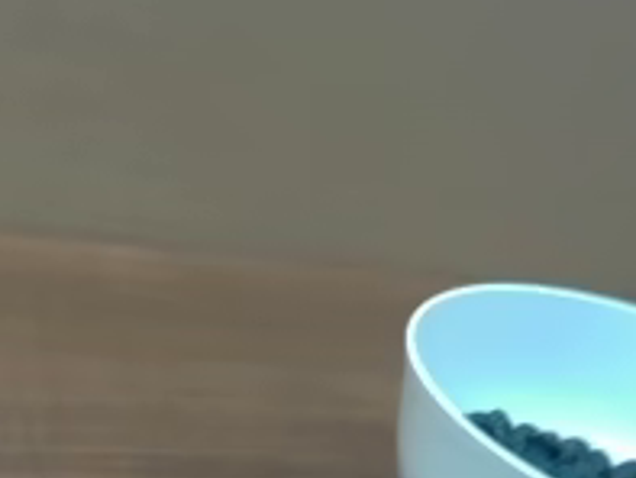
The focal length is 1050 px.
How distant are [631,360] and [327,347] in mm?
180

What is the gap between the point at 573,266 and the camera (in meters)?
0.72

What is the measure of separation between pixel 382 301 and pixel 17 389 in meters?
0.26

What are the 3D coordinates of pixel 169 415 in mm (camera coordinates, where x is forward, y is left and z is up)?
(460, 67, -78)

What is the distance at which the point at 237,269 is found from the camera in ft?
2.06

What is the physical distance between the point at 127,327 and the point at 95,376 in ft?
0.18

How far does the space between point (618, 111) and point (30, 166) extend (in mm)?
360

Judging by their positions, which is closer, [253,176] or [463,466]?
[463,466]

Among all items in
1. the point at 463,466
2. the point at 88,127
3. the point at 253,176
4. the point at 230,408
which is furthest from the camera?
the point at 253,176

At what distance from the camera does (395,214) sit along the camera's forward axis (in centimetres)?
67.3

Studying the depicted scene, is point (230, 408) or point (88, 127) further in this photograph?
point (88, 127)

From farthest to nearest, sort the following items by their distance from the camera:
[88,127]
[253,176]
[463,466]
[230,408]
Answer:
[253,176], [88,127], [230,408], [463,466]

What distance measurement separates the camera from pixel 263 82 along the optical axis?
0.61m

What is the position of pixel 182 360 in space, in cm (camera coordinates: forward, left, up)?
(51.1, 6.8, -6.0)

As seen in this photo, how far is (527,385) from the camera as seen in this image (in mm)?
427

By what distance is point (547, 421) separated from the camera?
1.412 ft

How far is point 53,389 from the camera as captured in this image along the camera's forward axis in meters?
0.46

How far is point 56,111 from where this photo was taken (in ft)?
1.93

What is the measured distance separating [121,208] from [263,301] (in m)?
0.10

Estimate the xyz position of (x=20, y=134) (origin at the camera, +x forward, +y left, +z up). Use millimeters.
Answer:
(587, 169, 59)

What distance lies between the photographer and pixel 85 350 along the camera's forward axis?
0.49 metres

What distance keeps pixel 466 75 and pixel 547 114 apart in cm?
6.1
